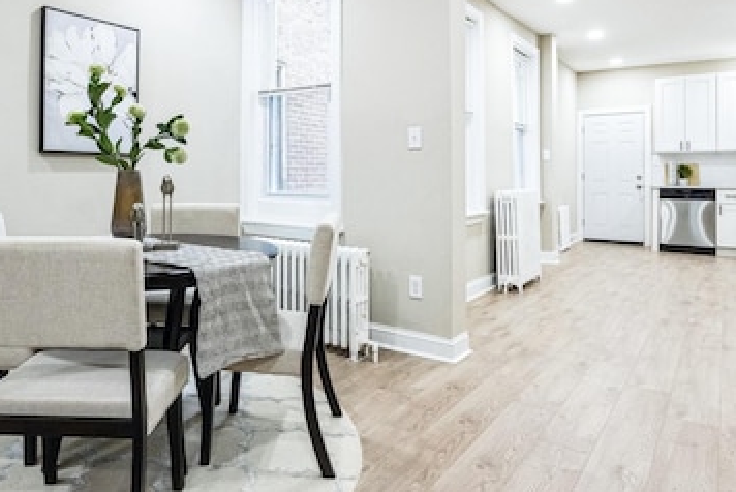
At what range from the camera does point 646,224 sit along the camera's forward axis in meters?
8.39

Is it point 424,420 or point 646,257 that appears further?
point 646,257

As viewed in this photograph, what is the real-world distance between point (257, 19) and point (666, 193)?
650cm

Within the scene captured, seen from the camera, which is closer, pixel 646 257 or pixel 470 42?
pixel 470 42

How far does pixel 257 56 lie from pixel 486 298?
2.81 meters

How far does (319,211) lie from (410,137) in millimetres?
865

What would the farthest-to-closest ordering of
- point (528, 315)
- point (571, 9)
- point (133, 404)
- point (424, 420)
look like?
1. point (571, 9)
2. point (528, 315)
3. point (424, 420)
4. point (133, 404)

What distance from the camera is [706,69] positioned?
313 inches

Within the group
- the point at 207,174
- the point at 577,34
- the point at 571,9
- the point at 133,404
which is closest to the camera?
the point at 133,404

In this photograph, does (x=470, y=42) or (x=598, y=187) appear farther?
(x=598, y=187)

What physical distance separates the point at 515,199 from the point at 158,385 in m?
4.17

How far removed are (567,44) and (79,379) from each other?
700 cm

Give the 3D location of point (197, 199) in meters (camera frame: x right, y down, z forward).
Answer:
(-1.17, -0.33, 3.53)

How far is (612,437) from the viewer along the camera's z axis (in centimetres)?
248

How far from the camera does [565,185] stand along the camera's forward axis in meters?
8.25

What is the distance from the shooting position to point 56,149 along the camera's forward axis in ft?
8.72

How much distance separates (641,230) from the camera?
846 centimetres

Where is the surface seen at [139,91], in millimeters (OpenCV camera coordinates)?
(-1397, -944, 3050)

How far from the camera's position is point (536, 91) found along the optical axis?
21.2 ft

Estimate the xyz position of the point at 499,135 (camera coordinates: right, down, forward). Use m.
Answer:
(1.22, -1.10, 5.35)

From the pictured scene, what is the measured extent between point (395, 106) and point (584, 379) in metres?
1.79

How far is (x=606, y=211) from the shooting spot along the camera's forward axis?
872cm

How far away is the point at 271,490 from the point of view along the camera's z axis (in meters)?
1.88
